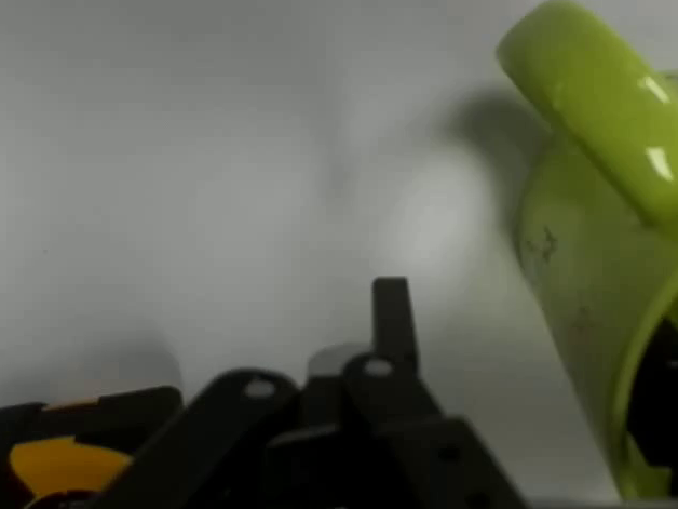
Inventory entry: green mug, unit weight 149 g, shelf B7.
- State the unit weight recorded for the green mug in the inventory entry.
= 149 g
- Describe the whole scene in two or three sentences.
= A black gripper reaches in from the bottom edge over a plain, pale grey surface. A shiny green mug lies on its side at the right, partly cut off by the frame. Part of a black and orange object shows in the lower left corner.
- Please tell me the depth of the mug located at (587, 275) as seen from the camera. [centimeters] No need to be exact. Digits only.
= 15
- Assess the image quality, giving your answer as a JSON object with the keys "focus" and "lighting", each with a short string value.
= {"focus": "slightly soft", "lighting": "dim, with soft shadows"}
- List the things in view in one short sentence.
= A green mug, a black and orange object, and a black gripper are in view on a pale grey surface.
